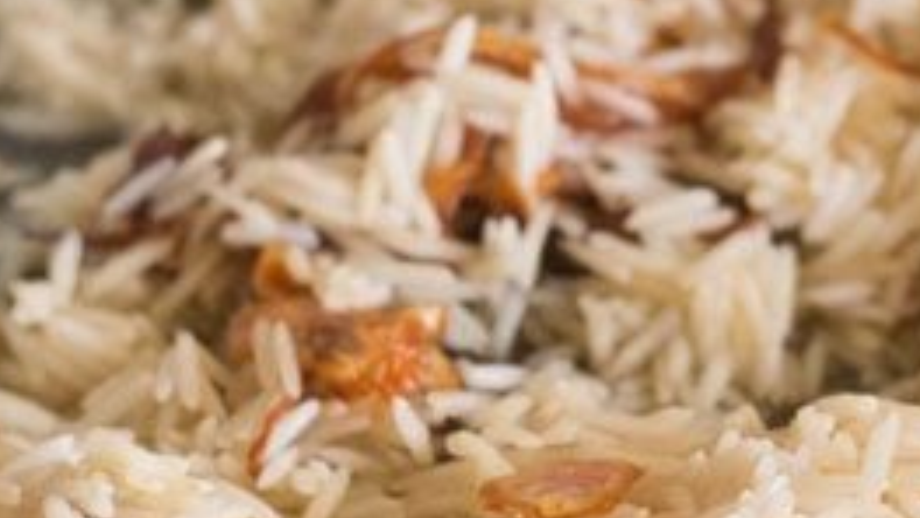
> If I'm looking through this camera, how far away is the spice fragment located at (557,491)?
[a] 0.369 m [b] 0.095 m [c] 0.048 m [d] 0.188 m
[a] 0.369 m
